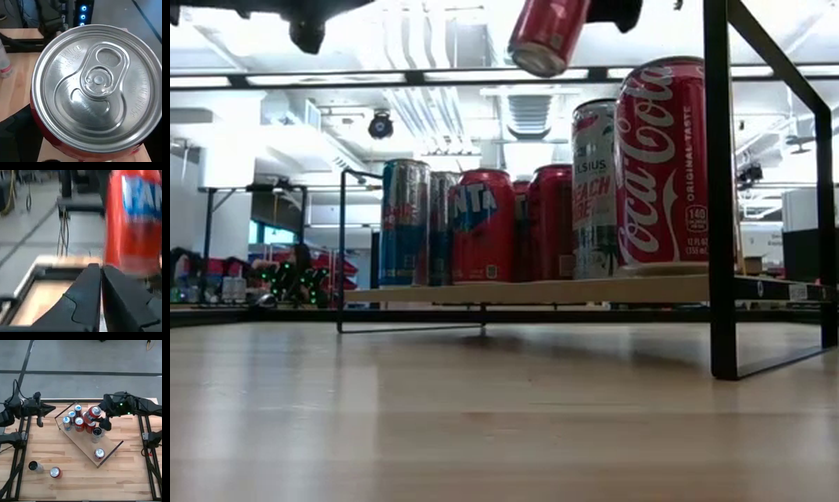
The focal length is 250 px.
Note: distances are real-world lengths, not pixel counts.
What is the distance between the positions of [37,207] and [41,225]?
3.582ft

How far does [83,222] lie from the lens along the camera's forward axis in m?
3.753

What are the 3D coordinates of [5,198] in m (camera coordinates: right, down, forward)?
(-1.324, -0.931, 4.314)

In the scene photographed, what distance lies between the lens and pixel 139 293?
3.02 inches

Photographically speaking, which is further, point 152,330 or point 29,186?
point 29,186

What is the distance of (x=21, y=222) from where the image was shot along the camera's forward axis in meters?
4.032

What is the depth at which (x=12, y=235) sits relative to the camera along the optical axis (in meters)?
3.523

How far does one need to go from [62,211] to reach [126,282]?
3.804 feet

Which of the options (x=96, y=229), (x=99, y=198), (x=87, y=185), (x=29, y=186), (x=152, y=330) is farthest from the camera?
(x=29, y=186)

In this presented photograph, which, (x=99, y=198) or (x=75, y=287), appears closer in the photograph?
(x=75, y=287)

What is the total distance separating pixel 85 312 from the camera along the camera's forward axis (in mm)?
66

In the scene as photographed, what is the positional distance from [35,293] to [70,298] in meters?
0.696

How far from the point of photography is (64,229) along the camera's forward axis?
1.385m

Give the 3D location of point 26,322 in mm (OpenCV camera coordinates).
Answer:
(-136, 177, 637)

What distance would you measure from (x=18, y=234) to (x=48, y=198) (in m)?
1.738

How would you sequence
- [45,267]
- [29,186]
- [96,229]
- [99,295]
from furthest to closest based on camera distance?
[29,186]
[96,229]
[45,267]
[99,295]

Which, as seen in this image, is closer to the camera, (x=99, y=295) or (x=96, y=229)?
(x=99, y=295)

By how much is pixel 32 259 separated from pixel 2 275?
403 millimetres

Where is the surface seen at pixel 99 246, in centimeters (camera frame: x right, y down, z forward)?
(21.3, -6.4, 297.5)

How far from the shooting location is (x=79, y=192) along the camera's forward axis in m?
1.283

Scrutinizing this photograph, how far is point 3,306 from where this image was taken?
2.245 feet

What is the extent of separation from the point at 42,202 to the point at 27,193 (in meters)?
0.643

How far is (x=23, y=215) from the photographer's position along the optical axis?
4332mm
